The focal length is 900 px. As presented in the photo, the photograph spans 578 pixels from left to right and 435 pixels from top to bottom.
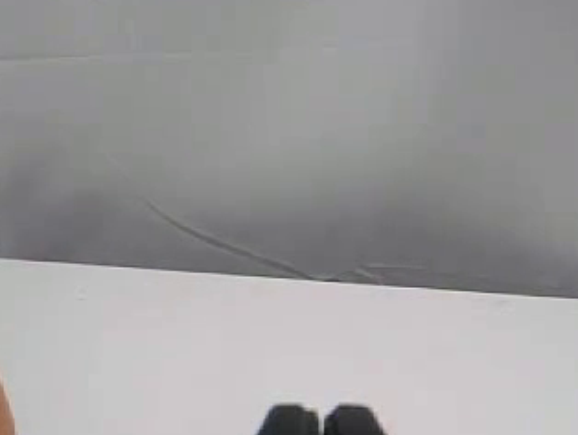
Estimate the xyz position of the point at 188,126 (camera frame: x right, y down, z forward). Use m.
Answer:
(-0.087, -0.079, 0.797)

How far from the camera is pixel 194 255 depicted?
0.831 metres

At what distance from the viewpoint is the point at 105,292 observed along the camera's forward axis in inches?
26.78

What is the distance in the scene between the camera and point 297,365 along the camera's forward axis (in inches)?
23.11

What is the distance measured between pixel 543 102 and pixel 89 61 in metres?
0.382

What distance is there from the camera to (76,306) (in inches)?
25.77

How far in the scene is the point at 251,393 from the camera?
552mm

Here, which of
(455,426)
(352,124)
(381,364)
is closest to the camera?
(455,426)

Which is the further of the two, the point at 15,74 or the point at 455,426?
the point at 15,74

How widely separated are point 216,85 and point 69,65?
127 millimetres

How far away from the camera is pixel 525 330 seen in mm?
650

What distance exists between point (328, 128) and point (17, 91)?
0.270 meters

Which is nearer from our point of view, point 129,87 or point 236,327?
point 236,327

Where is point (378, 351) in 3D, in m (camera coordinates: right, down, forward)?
(0.061, 0.091, 0.611)

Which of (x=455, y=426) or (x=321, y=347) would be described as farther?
(x=321, y=347)

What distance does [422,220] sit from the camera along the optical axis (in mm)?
781

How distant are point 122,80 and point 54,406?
34.7 cm

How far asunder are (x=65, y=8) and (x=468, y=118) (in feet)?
1.141

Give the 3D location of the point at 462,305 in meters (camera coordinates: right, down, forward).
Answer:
(0.133, 0.067, 0.686)

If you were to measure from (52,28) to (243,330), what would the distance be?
32.6cm

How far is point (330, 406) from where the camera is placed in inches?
21.34

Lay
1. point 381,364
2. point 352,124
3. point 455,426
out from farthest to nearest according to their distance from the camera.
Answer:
point 352,124 → point 381,364 → point 455,426

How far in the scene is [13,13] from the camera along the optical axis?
77.6cm
